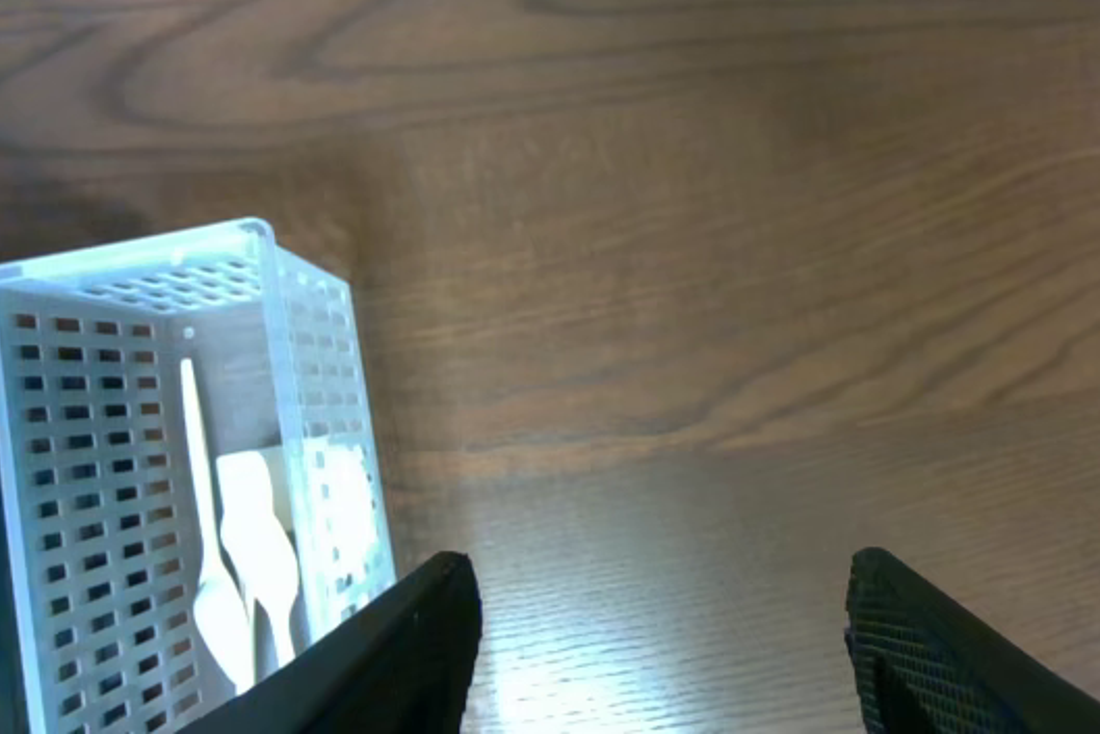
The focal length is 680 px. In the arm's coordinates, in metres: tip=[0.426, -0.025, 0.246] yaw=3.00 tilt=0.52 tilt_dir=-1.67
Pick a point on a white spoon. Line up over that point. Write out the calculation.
White spoon: pixel (221, 612)
Where the gripper would land: (665, 468)
Error right in the image ≈ -0.226 m
Error up in the image ≈ -0.075 m
Image right, in the arm's axes = (cos(yaw), sin(yaw)) = (cos(3.00), sin(3.00)) = (-0.990, 0.141)
Image up, in the arm's axes = (-sin(yaw), cos(yaw)) = (-0.141, -0.990)
Move = error right · image right + error up · image up = -0.226 · (-0.990, 0.141) + (-0.075) · (-0.141, -0.990) = (0.234, 0.042) m
Target = tip + move = (0.426, -0.025) + (0.234, 0.042) = (0.660, 0.017) m
Length of the move = √(0.234² + 0.042²) = 0.238 m
Lined up to begin with (within 0.02 m)? 0.238 ≥ 0.02, so no
